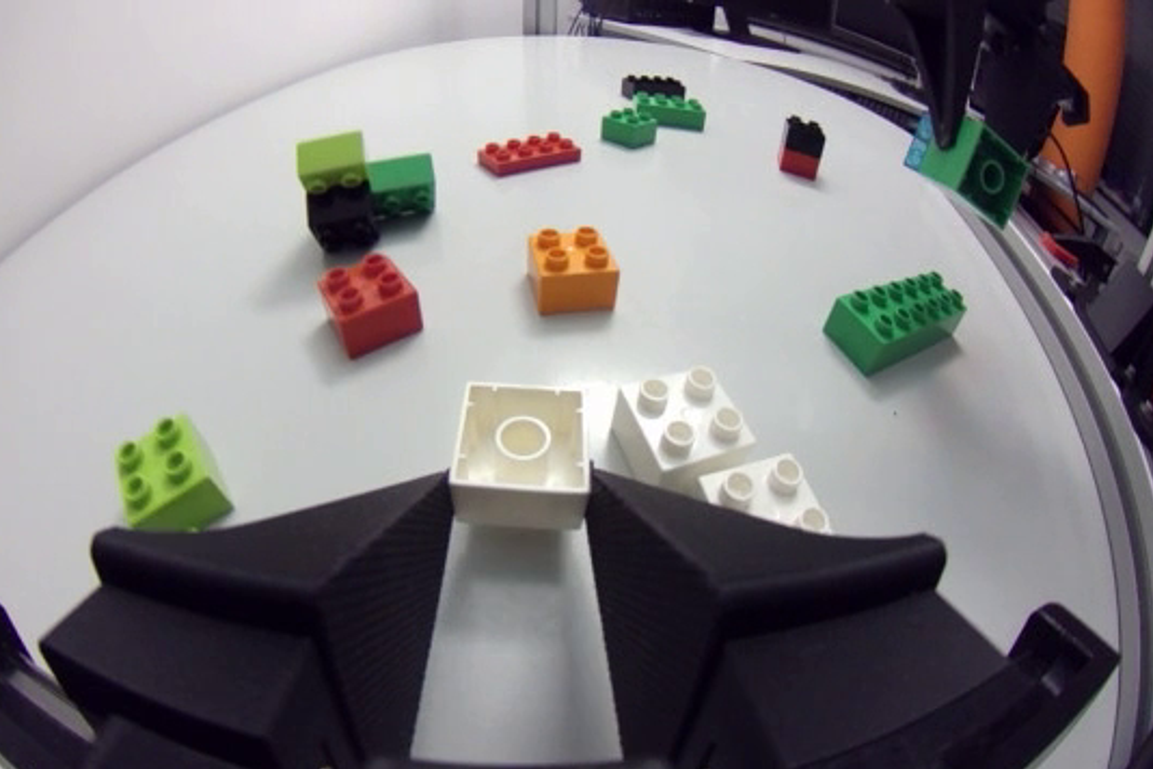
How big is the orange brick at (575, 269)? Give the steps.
True size ≈ 3.4 cm
Edge pixels: (529, 273), (618, 267)
Apparent size = √((618 − 529)² + (273 − 267)²) = 89 px
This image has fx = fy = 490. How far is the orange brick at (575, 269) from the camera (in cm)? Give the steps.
Distance = focal length × true size / apparent size = 490 × 3.4 / 89 = 18.7 cm
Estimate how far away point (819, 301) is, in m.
0.20
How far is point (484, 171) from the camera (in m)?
0.30
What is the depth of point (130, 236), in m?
0.27
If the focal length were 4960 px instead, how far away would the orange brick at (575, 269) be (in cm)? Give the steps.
Distance = focal length × true size / apparent size = 4960 × 3.4 / 89 = 189.5 cm
